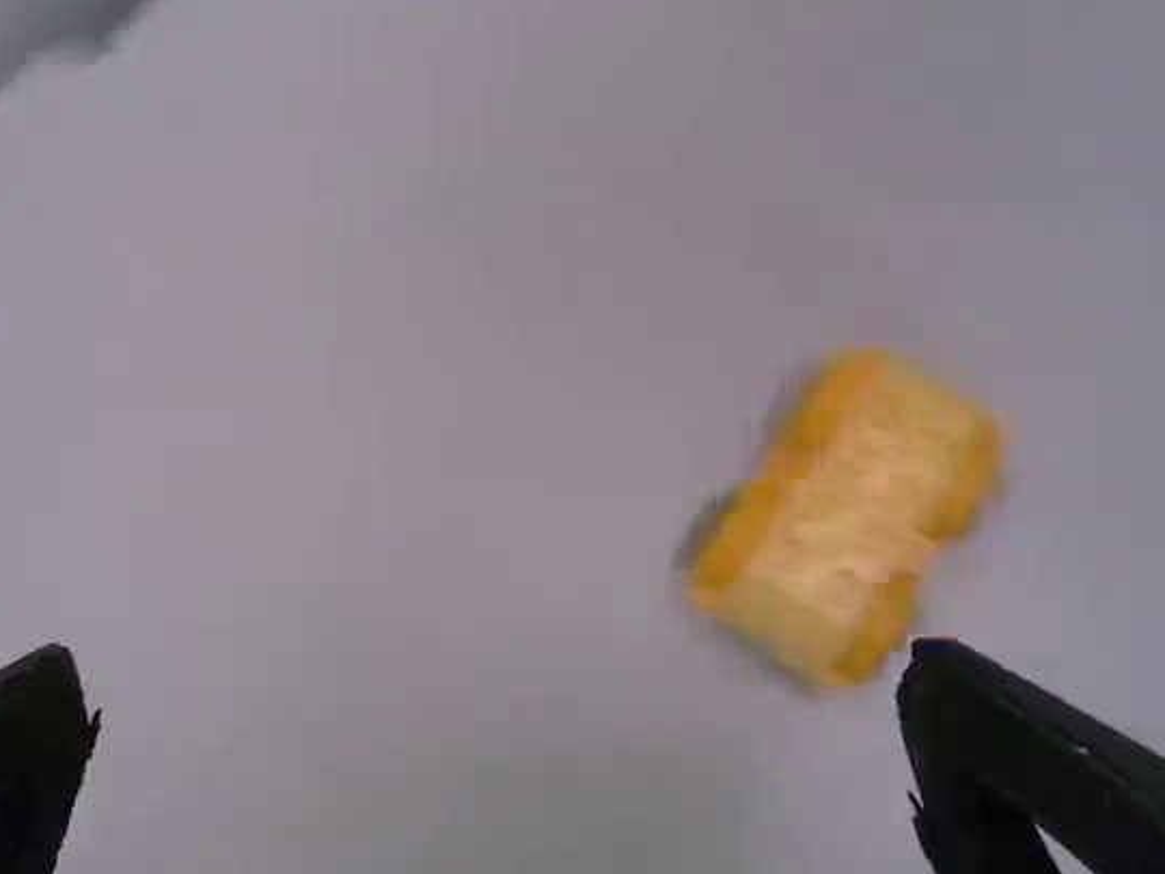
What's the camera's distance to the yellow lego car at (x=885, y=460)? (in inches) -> 9.2 in.
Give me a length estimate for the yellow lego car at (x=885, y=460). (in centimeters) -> 9.2 cm.
